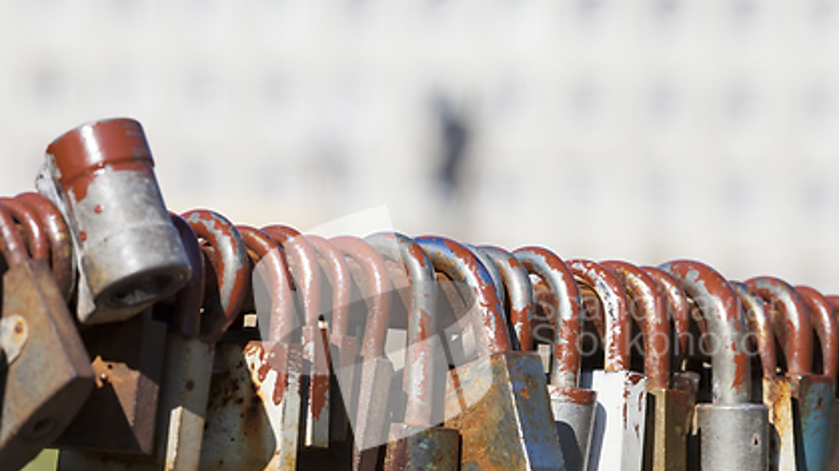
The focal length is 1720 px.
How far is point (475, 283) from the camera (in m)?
0.535
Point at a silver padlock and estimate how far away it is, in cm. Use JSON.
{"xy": [729, 433], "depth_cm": 57.5}
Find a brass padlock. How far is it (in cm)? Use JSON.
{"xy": [495, 397], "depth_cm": 51.2}
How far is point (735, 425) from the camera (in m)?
0.575
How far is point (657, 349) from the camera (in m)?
0.576
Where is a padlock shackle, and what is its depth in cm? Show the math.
Pixel: (415, 321)
Endpoints: (403, 235), (427, 423)
Apparent span = √((427 - 403)² + (423 - 235)²) = 190 px
True span ≈ 5.8 cm
Depth = focal length × true span / apparent span = 1720 × 5.8 / 190 = 52.5 cm
